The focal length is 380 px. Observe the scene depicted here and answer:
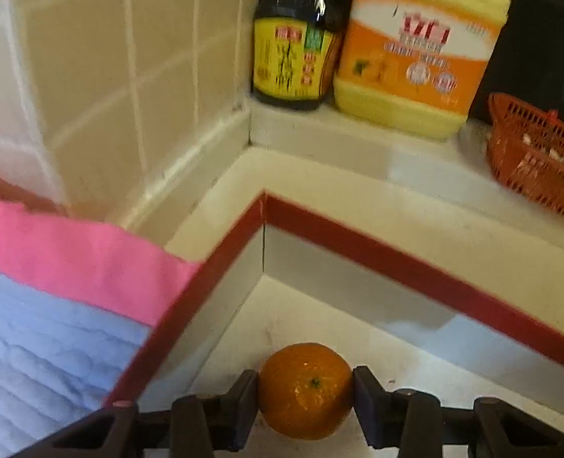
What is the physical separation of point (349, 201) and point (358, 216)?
0.85 inches

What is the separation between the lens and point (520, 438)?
6.8cm

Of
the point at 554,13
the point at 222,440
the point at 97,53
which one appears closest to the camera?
the point at 222,440

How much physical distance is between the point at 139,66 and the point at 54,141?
7.7cm

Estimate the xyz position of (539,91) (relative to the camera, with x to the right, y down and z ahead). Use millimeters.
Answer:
(291, -174, 347)

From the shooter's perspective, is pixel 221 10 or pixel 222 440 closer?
pixel 222 440

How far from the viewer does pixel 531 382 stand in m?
0.168

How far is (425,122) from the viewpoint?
361 mm

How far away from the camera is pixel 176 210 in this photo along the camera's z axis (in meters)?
0.305

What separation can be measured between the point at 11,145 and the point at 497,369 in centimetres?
30.0

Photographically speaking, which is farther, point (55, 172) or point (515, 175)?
point (515, 175)

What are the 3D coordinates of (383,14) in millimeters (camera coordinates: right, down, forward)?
(87, -199, 297)

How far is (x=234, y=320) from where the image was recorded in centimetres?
20.4

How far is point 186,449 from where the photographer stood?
0.069 m

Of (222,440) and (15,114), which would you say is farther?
(15,114)

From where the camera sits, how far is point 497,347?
165 mm

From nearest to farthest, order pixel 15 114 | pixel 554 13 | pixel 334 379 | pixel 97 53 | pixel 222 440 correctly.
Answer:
1. pixel 222 440
2. pixel 334 379
3. pixel 15 114
4. pixel 97 53
5. pixel 554 13

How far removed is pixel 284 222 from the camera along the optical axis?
183 millimetres

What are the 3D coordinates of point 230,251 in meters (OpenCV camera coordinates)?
(-0.023, 0.010, 0.167)

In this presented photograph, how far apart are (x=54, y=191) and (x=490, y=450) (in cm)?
22.2

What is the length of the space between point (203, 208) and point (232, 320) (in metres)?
0.155

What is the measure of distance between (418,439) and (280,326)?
0.449ft

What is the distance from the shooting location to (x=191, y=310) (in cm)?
15.3
